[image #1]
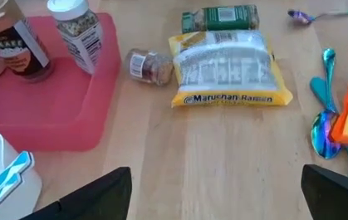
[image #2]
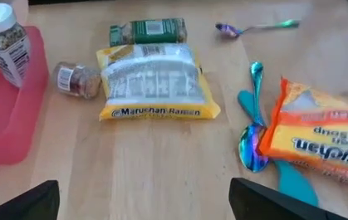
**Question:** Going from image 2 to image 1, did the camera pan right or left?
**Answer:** left

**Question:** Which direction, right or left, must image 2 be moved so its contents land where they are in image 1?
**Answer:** right

